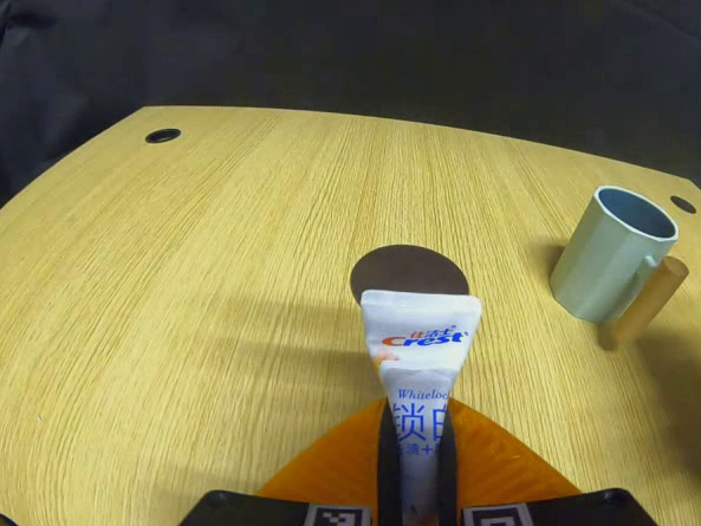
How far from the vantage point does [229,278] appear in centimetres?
35.7

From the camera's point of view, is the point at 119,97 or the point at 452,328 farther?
the point at 119,97

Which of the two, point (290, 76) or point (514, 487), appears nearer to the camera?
point (514, 487)

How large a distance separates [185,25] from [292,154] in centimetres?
38.4

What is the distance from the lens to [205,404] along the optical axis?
0.26 metres

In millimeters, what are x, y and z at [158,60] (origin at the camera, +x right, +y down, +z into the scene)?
(-405, -437, 582)

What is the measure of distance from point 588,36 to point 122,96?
93.8cm

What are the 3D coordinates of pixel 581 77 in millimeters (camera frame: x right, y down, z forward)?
(403, -384, 512)

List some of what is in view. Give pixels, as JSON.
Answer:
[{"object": "dark round coaster", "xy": [407, 272]}, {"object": "white toothpaste tube", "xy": [419, 364]}, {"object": "pale green cup", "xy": [611, 252]}]

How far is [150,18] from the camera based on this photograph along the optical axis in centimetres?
50.2

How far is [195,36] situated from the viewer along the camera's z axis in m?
0.54

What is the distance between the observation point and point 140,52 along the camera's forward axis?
1.855ft

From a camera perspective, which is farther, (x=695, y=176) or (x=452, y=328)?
(x=695, y=176)

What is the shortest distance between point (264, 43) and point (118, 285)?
0.51 meters

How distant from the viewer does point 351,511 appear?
0.240ft

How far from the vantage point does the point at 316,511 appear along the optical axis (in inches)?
2.89

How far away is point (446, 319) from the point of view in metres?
0.12

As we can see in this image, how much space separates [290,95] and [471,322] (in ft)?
2.16
